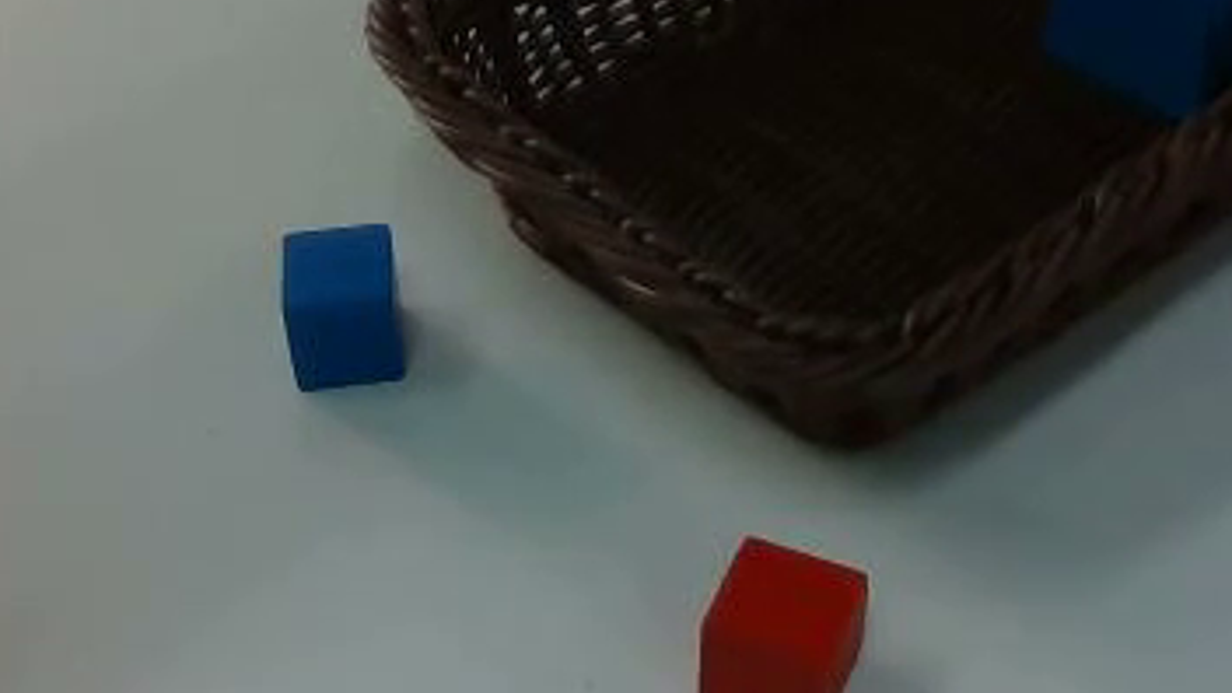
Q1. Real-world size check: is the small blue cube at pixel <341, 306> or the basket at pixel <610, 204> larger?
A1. The basket.

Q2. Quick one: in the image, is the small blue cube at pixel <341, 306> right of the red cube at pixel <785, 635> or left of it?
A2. Left.

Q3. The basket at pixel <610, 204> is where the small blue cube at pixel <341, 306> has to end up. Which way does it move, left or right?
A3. Right.

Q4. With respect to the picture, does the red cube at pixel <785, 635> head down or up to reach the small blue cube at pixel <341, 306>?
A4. Up.

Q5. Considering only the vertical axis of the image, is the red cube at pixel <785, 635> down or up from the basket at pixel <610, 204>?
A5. Down.

